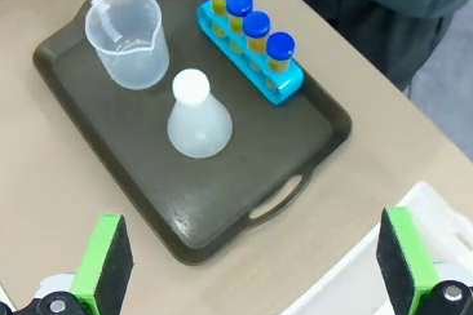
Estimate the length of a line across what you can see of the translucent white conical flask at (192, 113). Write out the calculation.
Actual size ≈ 7.3 cm
Edges: (171, 113), (229, 113)
Size in pixels = 229 − 171 = 58 px
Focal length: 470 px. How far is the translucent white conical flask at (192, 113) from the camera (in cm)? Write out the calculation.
Distance from the camera = focal length × actual size ÷ size in pixels = 470 × 7.3 ÷ 58 = 59.2 cm
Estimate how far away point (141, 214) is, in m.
0.538
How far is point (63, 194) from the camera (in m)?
0.582
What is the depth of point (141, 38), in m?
0.664
